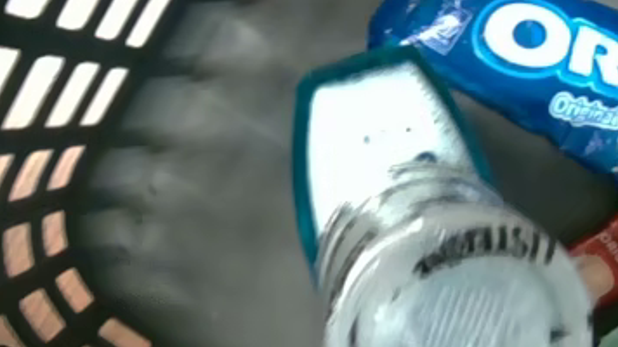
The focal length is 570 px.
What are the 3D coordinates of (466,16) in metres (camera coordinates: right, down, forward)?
(0.055, -0.055, 0.201)

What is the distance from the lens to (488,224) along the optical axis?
6.8 centimetres

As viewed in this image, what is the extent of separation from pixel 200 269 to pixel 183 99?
7.4cm

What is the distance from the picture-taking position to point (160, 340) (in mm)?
238

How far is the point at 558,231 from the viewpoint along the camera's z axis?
0.236m

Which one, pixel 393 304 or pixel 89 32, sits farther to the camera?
pixel 89 32

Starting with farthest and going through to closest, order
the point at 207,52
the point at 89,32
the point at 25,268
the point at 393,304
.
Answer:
1. the point at 207,52
2. the point at 25,268
3. the point at 89,32
4. the point at 393,304

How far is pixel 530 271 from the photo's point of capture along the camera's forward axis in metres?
0.069

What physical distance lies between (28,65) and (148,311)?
0.128m

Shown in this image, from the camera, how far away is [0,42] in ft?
0.455

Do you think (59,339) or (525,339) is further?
(59,339)

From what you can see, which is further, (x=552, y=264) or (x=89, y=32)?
(x=89, y=32)

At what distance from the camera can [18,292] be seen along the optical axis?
19.3 cm

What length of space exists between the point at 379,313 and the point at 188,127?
18.2 cm

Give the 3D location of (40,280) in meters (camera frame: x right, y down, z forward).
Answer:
(-0.101, 0.040, 0.207)

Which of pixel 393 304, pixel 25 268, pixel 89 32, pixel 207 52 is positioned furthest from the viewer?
pixel 207 52

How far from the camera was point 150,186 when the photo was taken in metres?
0.240

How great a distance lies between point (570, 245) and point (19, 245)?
0.705 feet

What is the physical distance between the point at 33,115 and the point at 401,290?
0.478 ft

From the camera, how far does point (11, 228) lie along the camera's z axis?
193mm

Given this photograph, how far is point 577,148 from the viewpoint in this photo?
0.214 metres

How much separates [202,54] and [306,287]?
4.24 inches

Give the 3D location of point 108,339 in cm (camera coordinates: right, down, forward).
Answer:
(-8.0, 6.6, 22.0)
